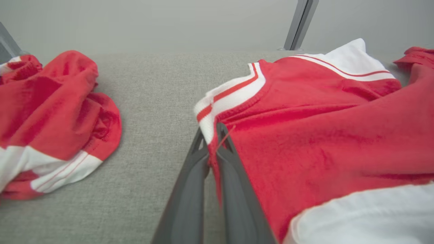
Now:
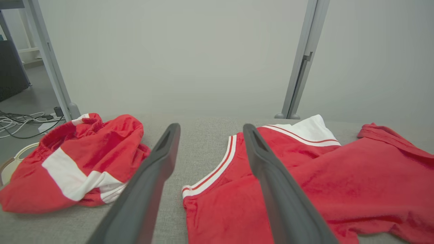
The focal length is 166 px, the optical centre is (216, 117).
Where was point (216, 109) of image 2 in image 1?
[207, 46]
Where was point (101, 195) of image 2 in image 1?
[33, 183]
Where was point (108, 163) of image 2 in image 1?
[37, 130]
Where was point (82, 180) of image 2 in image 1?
[0, 161]
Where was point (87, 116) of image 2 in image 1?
[18, 59]
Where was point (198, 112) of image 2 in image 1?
[184, 50]
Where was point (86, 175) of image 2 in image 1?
[8, 151]
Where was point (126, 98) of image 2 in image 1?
[89, 38]
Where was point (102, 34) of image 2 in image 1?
out of view
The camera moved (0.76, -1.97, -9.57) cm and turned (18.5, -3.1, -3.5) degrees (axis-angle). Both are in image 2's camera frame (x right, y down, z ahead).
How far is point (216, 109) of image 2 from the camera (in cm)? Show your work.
Match in image 1: (207, 46)
Lens distortion: small
Corrected for the turn = (207, 46) rotated by (-18.5, 3.1, 3.5) degrees = (219, 103)
Shift in y = 103 − 109 = -6 px, too small to triangulate
Estimated depth ≈ 72.7 cm
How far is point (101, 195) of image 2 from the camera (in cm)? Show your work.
Match in image 1: (33, 183)
Lens distortion: too large to triangulate
Estimated depth ≈ 19.5 cm
